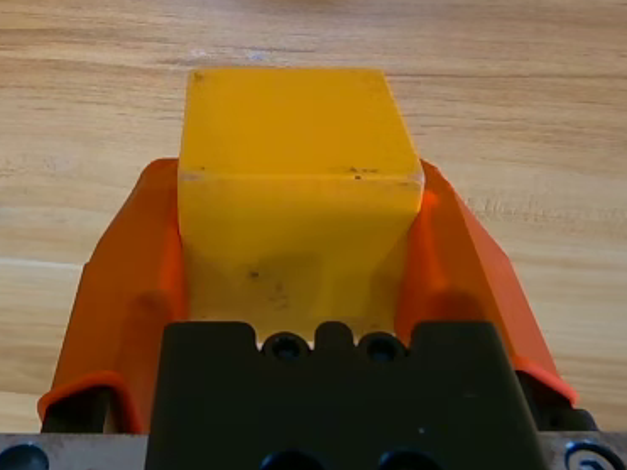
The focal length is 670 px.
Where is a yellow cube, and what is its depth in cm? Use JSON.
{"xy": [301, 178], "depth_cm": 11.0}
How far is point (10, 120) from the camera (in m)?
0.235
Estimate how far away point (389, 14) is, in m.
0.203
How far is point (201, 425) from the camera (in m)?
0.070
